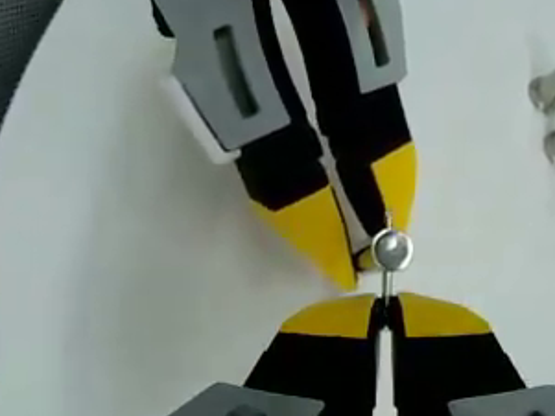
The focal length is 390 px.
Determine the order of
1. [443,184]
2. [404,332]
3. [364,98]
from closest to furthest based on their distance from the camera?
[404,332], [364,98], [443,184]

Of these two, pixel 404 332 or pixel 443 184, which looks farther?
pixel 443 184

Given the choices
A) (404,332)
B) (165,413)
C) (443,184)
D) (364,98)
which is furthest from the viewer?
(443,184)

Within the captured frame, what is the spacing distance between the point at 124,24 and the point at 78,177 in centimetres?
8.8

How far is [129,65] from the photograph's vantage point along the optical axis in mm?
187

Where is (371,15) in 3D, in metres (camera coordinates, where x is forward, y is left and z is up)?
(0.115, -0.029, 0.063)

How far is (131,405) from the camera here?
156 mm

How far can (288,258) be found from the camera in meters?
0.174

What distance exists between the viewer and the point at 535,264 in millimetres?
180

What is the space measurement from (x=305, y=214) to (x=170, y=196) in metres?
0.080

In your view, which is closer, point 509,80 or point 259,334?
point 259,334

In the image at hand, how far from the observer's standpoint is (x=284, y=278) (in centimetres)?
17.3

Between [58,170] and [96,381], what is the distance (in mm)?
100

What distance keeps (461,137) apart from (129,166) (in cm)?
17.2

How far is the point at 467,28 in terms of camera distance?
20.8 cm

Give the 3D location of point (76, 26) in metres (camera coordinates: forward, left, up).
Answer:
(0.189, 0.123, 0.094)

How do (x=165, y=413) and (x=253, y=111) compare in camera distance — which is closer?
(x=253, y=111)

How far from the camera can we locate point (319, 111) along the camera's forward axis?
0.136m

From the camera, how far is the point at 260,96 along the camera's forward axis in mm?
107

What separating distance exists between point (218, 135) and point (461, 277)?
0.139 m

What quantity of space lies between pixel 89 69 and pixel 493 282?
0.238 metres

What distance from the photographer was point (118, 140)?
0.179 m

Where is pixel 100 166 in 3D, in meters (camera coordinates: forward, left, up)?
(0.176, 0.087, 0.015)
